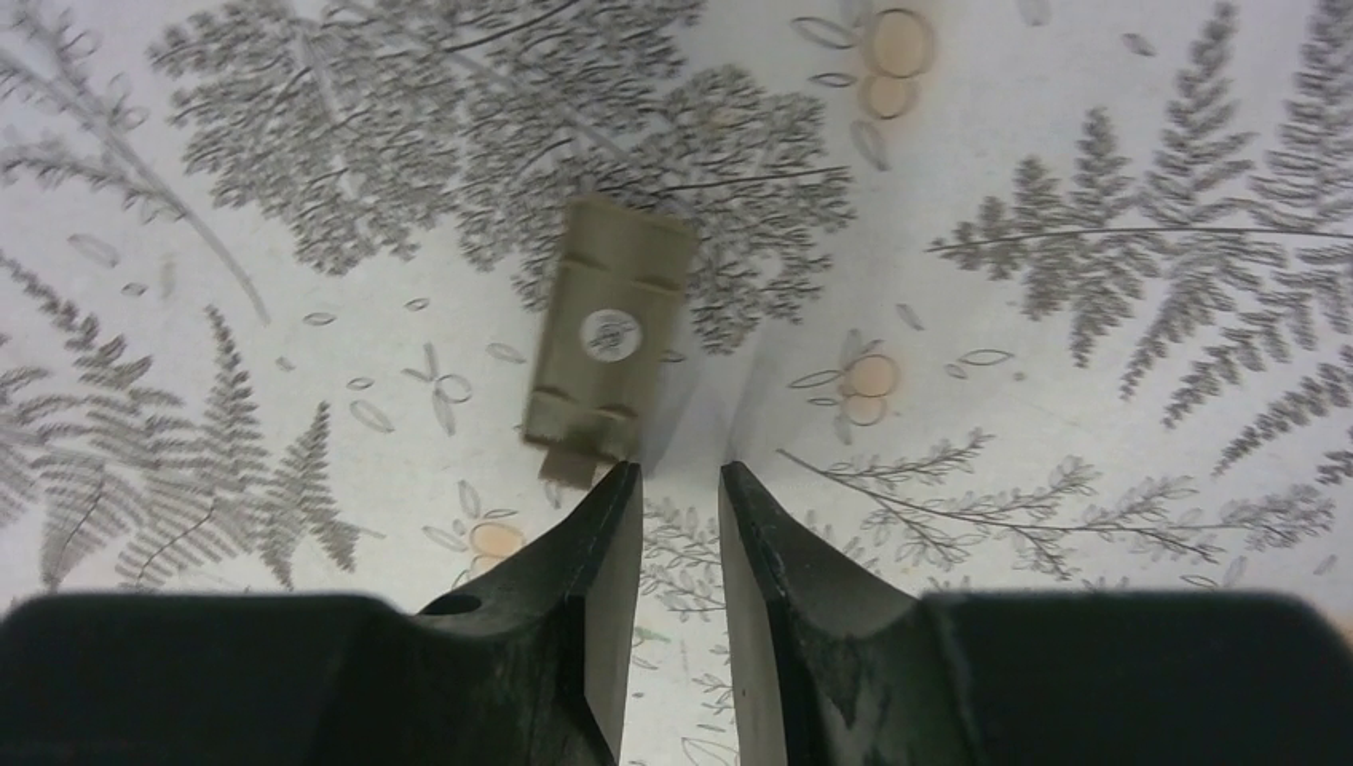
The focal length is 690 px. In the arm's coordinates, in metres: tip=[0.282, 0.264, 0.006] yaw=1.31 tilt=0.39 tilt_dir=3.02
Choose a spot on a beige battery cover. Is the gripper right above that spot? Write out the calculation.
Beige battery cover: pixel (618, 296)
Going straight down, the gripper lands at: (679, 469)
Error right in the image ≈ -0.012 m
Error up in the image ≈ 0.040 m
Image right, in the arm's axes = (cos(yaw), sin(yaw)) = (cos(1.31), sin(1.31)) = (0.258, 0.966)
Image up, in the arm's axes = (-sin(yaw), cos(yaw)) = (-0.966, 0.258)
Move = error right * image right + error up * image up = -0.012 * (0.258, 0.966) + 0.040 * (-0.966, 0.258) = (-0.042, -0.001) m
New position = tip + move = (0.282, 0.264) + (-0.042, -0.001) = (0.240, 0.263) m
Distance to move = sqrt((-0.042)^2 + (-0.001)^2) = 0.042 m
Lined up (within 0.02 m)? 0.042 >= 0.02, so no
